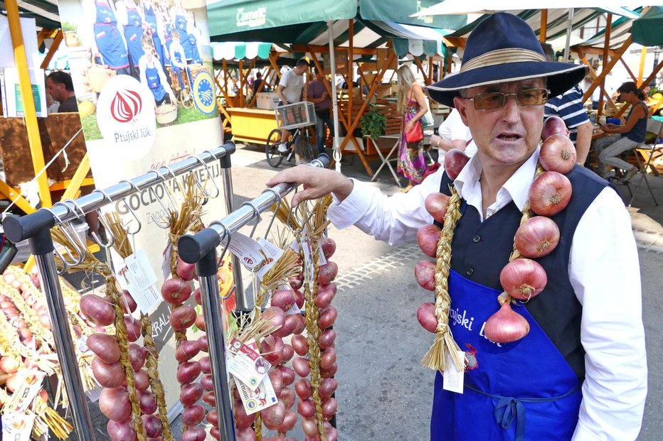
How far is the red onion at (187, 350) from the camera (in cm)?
137.9
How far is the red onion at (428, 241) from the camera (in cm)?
139.1
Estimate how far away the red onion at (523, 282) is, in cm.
109.1
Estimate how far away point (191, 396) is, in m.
1.397
